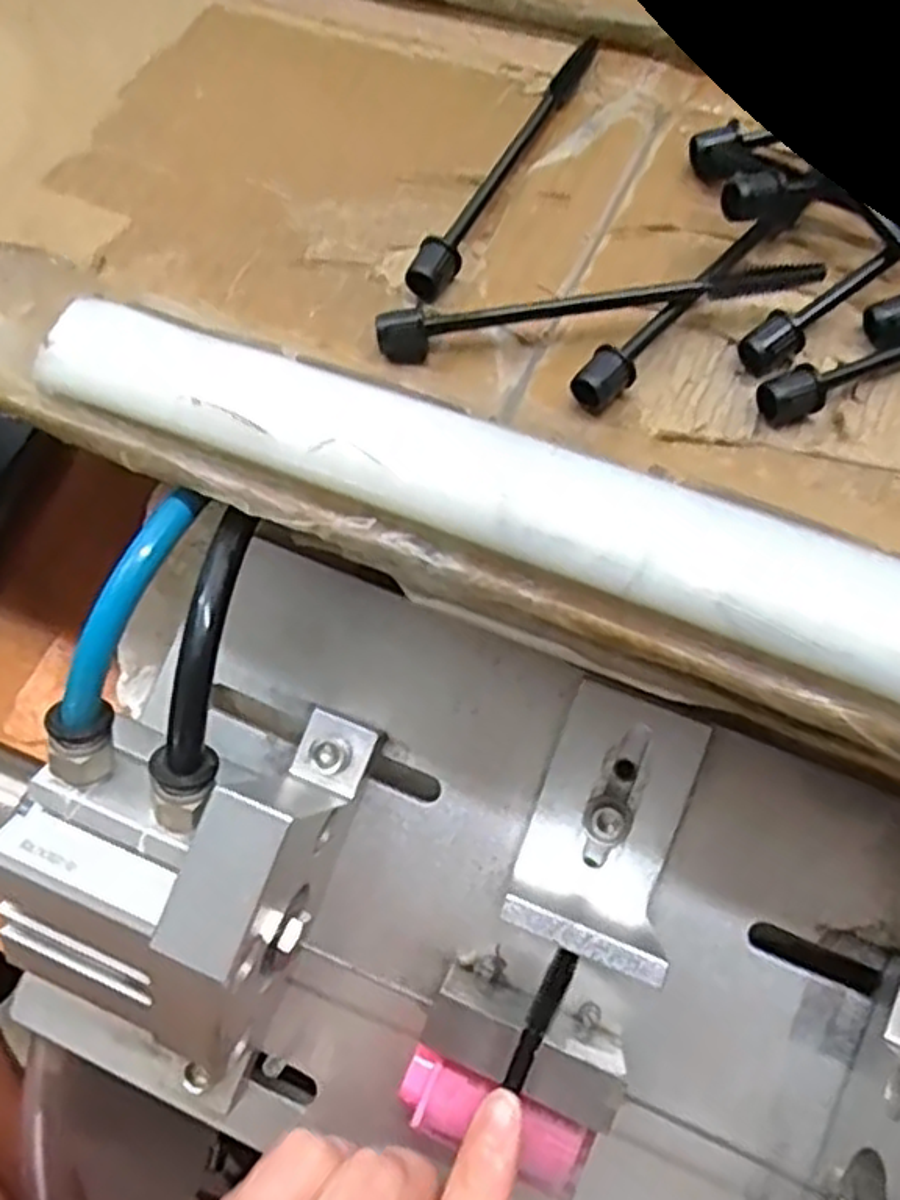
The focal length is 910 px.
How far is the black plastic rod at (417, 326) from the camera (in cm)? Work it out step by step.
Edge pixels: (374, 331), (825, 278)
Real size ≈ 10.5 cm
Apparent size = √((825 − 374)² + (331 − 278)²) = 454 px
Distance = focal length × real size / apparent size = 910 × 10.5 / 454 = 21.0 cm
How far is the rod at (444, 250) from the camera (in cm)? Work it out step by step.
Edge pixels: (590, 36), (419, 302)
Real size ≈ 8.2 cm
Apparent size = √((590 − 419)² + (302 − 36)²) = 316 px
Distance = focal length × real size / apparent size = 910 × 8.2 / 316 = 23.6 cm
